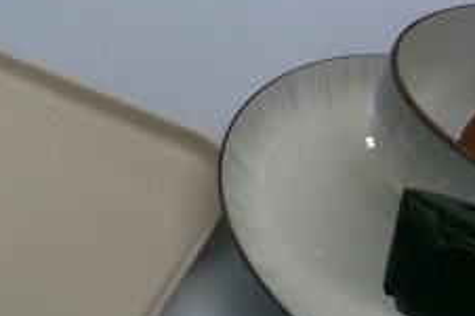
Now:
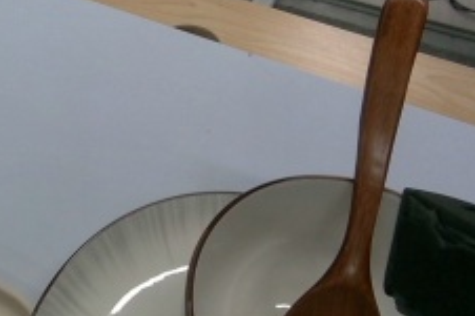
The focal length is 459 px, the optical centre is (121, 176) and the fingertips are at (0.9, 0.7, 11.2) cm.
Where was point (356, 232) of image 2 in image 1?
out of view
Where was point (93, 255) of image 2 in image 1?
[269, 102]
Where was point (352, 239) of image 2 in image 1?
out of view
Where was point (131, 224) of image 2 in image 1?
[301, 77]
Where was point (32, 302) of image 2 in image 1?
[219, 140]
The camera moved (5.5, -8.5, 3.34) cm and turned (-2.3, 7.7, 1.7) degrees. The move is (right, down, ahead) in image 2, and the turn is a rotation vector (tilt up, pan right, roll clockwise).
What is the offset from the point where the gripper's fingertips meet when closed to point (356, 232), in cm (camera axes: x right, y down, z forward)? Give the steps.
Same point in image 1: out of view, so can't triangulate
Estimated depth: about 16.5 cm
Right of the camera = (x - centre x) * depth / focal length = (356 - 121) * 16.5 / 459 = 8.4 cm
Down from the camera = (y - centre y) * depth / focal length = (232 - 176) * 16.5 / 459 = 2.0 cm
From the fingertips = (right, down, depth) - fingertips = (8.4, 2.0, 16.5) - (0.9, 0.7, 11.2) = (7.5, 1.3, 5.3) cm
Between the fingers? no
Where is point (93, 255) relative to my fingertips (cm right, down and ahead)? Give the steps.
Same point in image 1: (269, 102)
Lens distortion: small
Corrected for the turn = (269, 102) rotated by (2.3, -7.7, -1.7) degrees = (202, 82)
Shift in y = 82 - 255 = -173 px
Pixels from centre = 82 - 176 = -94 px
Depth = (focal length * move down - pixels from centre * move ahead) / shift = (459 * (-8.5) - (-94) * 3.34) / (-173) = (-3901.5 - (-313.96)) / (-173) = -3587.54 / (-173) = 20.7 cm
Right of the camera = (x - centre x) * depth / focal length = (93 - 121) * 20.7 / 459 = -1.3 cm
Down from the camera = (y - centre y) * depth / focal length = (255 - 176) * 20.7 / 459 = 3.6 cm
From the fingertips = (right, down, depth) - fingertips = (-1.3, 3.6, 20.7) - (0.9, 0.7, 11.2) = (-2.2, 2.9, 9.5) cm
Between the fingers? no
